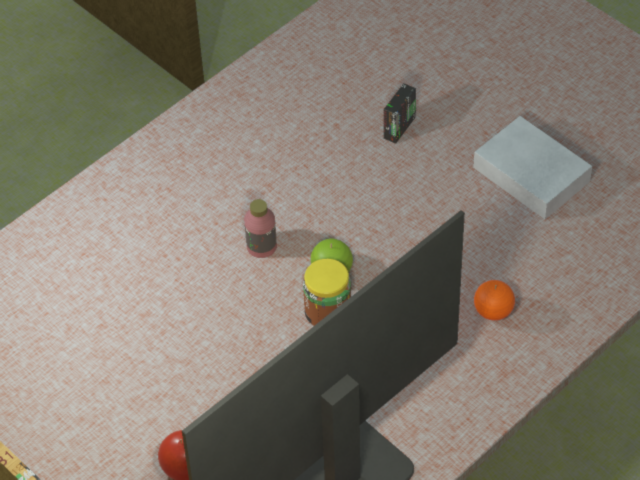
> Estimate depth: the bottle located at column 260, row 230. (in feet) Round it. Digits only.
11
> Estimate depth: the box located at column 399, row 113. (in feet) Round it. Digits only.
11
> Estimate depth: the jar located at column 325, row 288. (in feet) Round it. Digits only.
10
